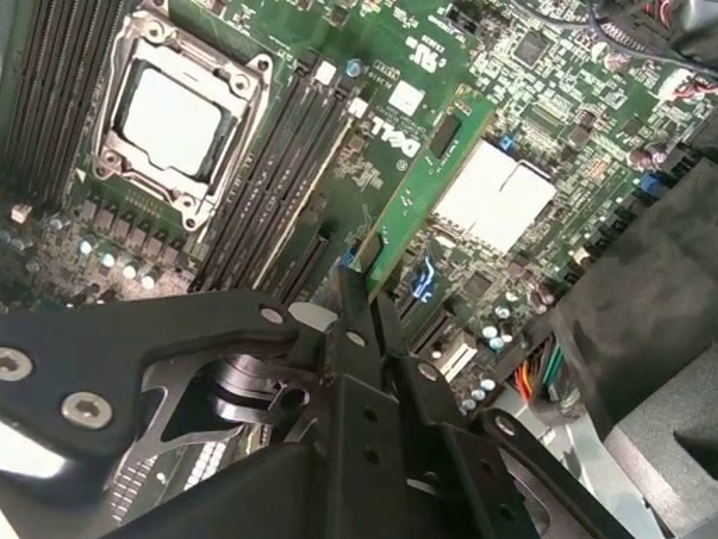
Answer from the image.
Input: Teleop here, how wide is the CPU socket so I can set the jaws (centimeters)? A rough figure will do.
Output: 8
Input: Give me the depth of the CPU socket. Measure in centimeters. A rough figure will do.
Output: 27
